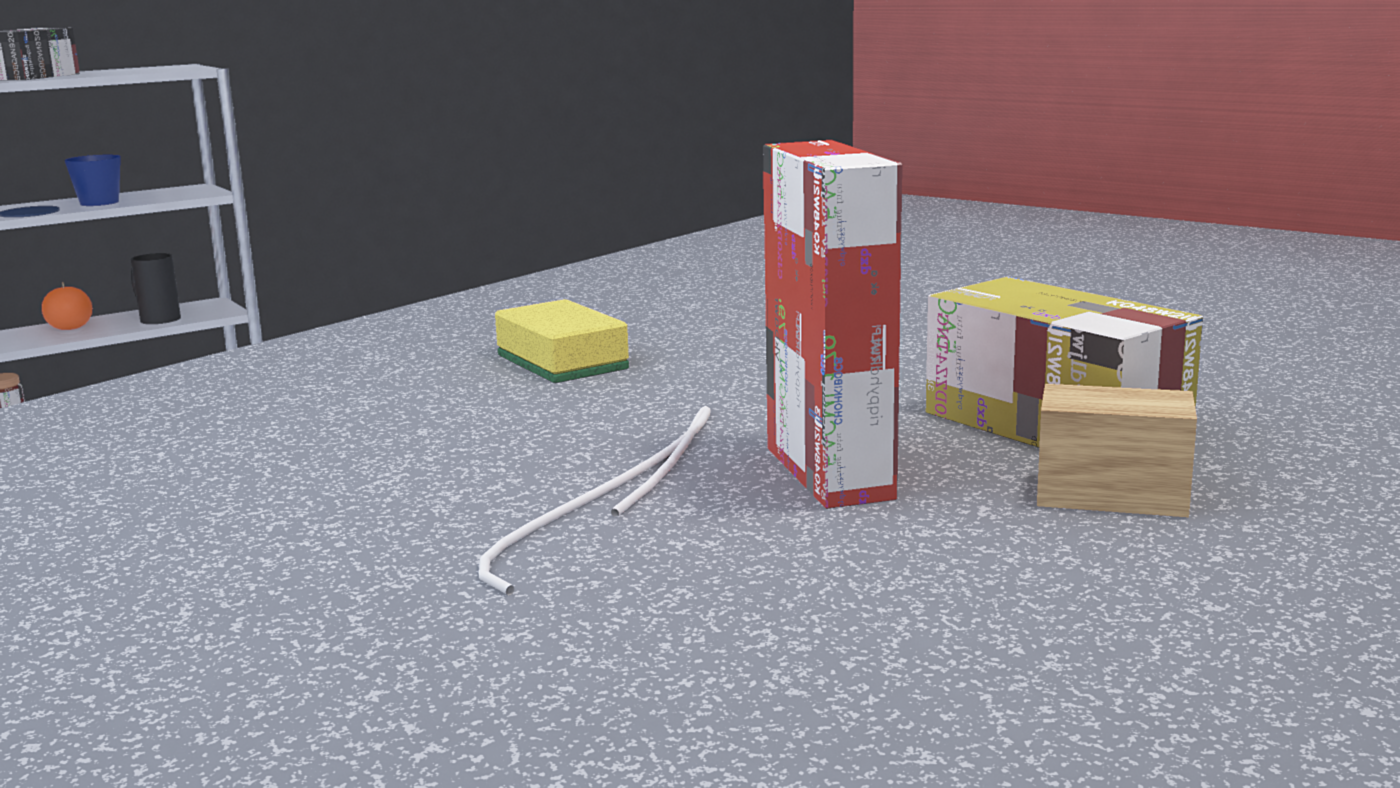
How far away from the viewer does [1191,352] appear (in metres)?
0.759

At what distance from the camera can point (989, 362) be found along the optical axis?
79.4cm

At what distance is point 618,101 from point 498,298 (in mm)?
3292

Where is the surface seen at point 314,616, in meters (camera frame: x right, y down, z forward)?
(-0.165, 0.095, 0.601)

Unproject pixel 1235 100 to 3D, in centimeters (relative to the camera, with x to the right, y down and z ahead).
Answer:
(51.2, -28.1, 134.5)

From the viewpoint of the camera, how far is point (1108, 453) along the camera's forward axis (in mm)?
680

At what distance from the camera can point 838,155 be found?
2.262 feet

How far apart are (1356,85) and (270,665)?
1.116m

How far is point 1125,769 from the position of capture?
47.2 cm

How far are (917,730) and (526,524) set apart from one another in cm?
24.9

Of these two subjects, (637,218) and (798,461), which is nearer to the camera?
(798,461)

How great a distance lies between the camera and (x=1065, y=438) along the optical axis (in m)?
0.683

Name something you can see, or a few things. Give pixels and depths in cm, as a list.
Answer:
- sponge (562,340): 91.7 cm

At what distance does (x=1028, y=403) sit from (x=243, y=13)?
3349mm

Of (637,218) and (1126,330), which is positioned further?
(637,218)

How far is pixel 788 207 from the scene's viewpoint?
2.321 ft

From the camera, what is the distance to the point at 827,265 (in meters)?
0.664

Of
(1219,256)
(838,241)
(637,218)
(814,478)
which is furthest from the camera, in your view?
(637,218)
